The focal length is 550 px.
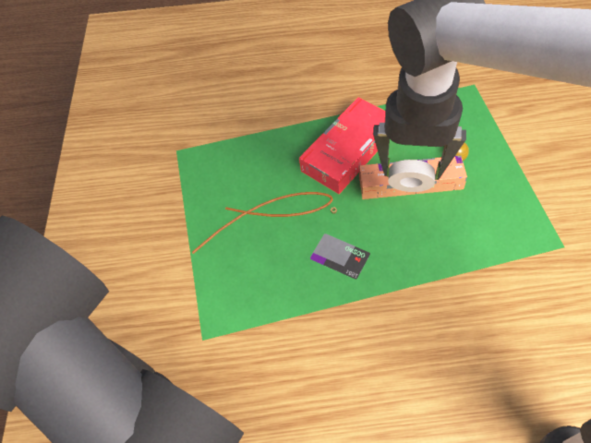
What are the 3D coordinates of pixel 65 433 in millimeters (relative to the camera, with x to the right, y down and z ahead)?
(-129, 119, 317)

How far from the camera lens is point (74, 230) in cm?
97.5

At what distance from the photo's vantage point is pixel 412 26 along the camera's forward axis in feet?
1.53

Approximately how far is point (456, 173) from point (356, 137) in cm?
18.6

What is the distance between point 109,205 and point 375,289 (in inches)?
19.47

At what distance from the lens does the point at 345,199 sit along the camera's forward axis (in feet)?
3.13

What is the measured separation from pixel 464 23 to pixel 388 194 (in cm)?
52.2

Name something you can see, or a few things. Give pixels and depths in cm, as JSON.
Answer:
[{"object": "box", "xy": [343, 147], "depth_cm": 96.2}, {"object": "card", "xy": [340, 256], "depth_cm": 89.6}]

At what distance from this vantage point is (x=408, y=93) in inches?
21.93

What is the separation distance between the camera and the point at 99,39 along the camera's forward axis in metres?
1.24

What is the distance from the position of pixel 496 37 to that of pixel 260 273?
580mm

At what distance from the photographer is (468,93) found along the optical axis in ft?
3.46

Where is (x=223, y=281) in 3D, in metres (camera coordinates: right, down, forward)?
(-0.115, 0.096, 0.894)

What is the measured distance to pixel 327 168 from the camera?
94.1cm

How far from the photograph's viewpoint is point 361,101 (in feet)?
3.33
